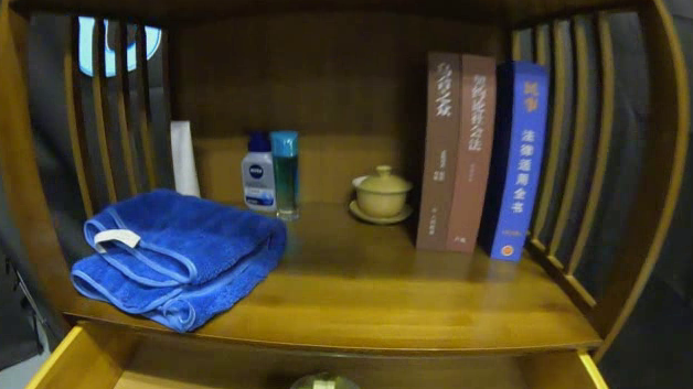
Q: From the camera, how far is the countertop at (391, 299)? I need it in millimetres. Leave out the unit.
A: 324
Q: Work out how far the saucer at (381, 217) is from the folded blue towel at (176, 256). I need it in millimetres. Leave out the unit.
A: 288
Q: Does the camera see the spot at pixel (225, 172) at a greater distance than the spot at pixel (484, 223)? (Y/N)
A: Y
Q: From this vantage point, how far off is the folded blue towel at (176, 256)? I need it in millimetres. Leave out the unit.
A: 283
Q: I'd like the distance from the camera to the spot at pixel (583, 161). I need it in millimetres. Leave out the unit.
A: 345
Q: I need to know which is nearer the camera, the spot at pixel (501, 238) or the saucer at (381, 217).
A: spot at pixel (501, 238)
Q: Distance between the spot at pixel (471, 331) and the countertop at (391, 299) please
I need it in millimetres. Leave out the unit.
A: 85
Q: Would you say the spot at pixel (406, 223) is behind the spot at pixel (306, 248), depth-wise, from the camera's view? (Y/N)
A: Y
